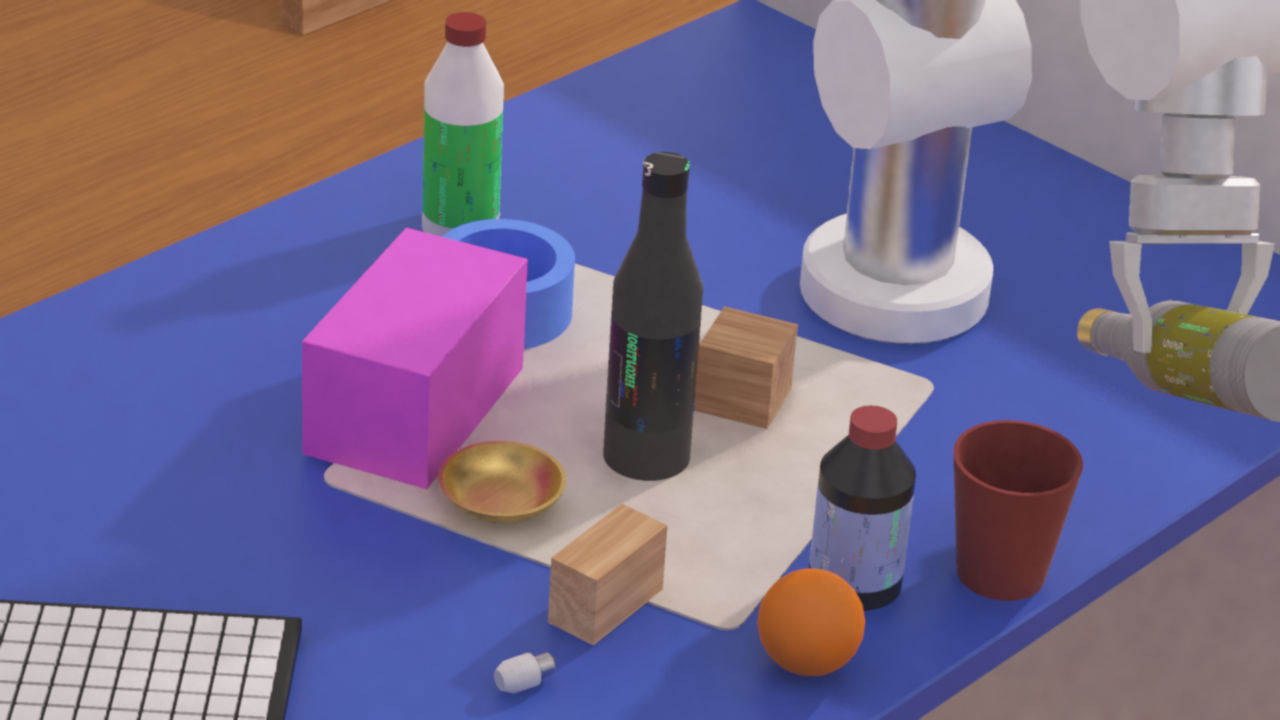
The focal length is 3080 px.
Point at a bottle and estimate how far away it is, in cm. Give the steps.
Location: (865, 508)
Edges: (854, 589), (875, 405)
Size in the image = √((875 - 854)² + (589 - 405)²) = 185 px
Actual size ≈ 12.2 cm
Depth = focal length × actual size / size in the image = 3080 × 12.2 / 185 = 203.1 cm
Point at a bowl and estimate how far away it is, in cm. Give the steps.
Location: (502, 481)
Edges: (439, 482), (565, 482)
Size in the image = 565 - 439 = 126 px
Actual size ≈ 8.4 cm
Depth = focal length × actual size / size in the image = 3080 × 8.4 / 126 = 205.3 cm
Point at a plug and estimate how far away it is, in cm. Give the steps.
Location: (523, 671)
Edges: (495, 681), (554, 661)
Size in the image = √((554 - 495)² + (681 - 661)²) = 62 px
Actual size ≈ 3.9 cm
Depth = focal length × actual size / size in the image = 3080 × 3.9 / 62 = 193.7 cm
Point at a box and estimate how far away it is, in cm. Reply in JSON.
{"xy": [413, 357], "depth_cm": 203.0}
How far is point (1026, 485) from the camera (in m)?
2.023
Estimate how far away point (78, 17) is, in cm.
423.9
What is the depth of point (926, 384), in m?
2.203
